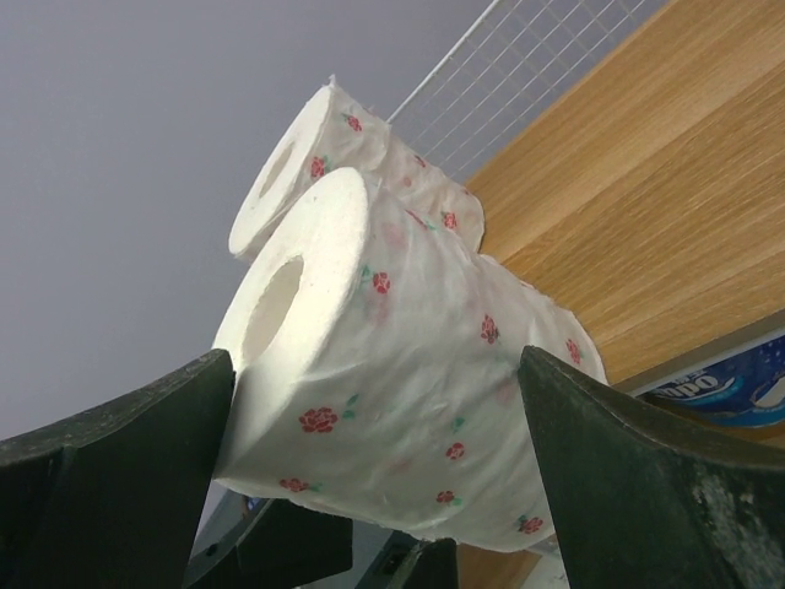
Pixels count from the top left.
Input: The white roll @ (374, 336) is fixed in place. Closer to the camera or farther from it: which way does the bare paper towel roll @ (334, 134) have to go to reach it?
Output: closer
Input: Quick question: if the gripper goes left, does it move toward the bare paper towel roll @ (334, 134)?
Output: yes
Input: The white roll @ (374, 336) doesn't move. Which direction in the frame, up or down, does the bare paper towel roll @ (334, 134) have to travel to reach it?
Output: down
